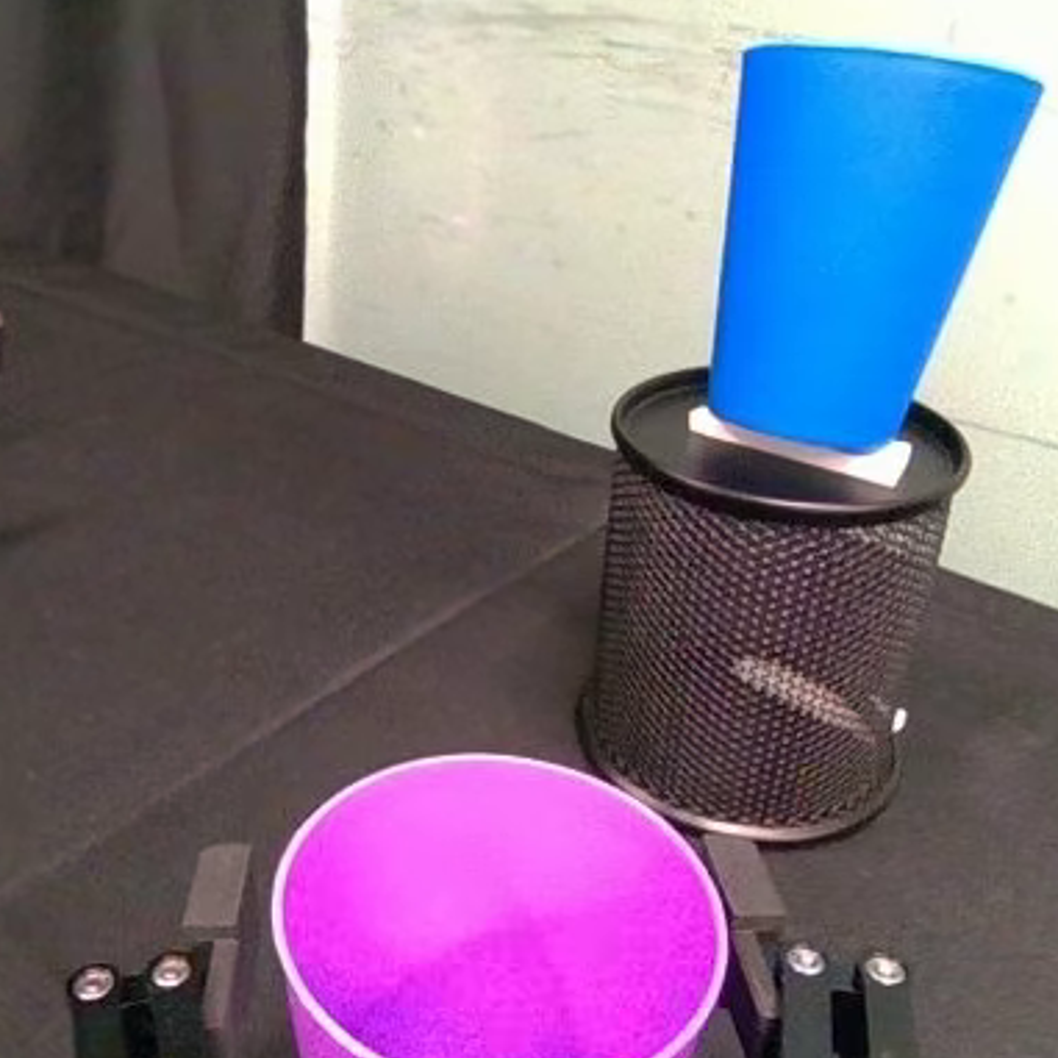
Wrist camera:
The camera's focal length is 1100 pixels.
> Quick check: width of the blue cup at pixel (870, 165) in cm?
Just about 5.0 centimetres.
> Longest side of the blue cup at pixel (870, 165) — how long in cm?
Somewhere around 8.2 centimetres.
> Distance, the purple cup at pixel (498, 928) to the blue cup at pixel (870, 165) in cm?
Close to 16.5 centimetres.
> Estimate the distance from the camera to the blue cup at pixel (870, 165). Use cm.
Depth: 22.0 centimetres.
